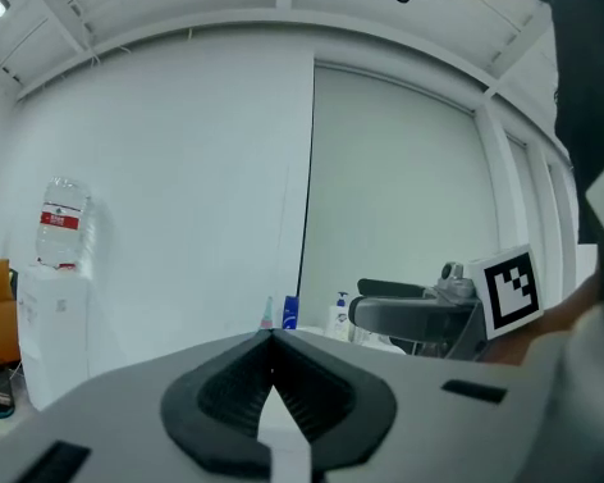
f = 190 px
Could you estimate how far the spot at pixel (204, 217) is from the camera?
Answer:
0.741 m
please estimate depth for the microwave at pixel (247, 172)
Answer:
not in the image
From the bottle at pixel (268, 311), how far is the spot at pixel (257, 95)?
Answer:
1.038 m
